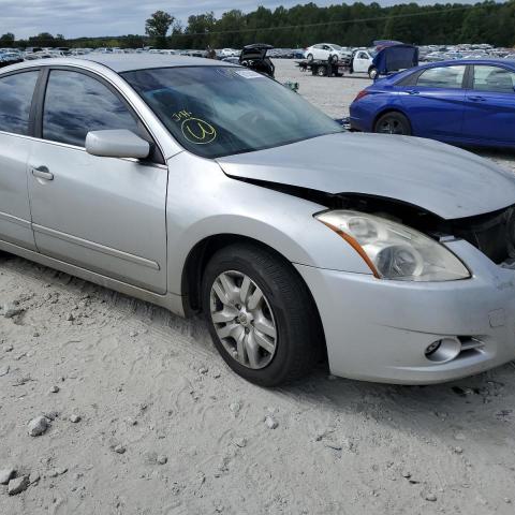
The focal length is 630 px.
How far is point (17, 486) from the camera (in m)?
2.432
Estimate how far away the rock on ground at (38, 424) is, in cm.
279.9
